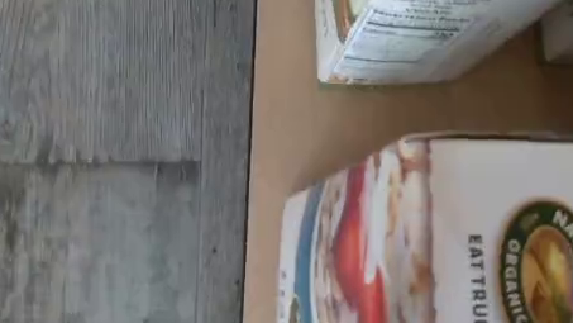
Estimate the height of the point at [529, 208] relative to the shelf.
20.4 cm
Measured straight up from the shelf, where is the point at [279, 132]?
0.0 cm
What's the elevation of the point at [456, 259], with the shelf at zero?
20.5 cm
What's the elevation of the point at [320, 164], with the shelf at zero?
0.0 cm
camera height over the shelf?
34.8 cm
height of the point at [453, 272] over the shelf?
20.5 cm
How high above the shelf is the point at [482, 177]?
20.5 cm
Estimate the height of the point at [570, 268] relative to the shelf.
20.4 cm
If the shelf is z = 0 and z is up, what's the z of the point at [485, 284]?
20.5 cm
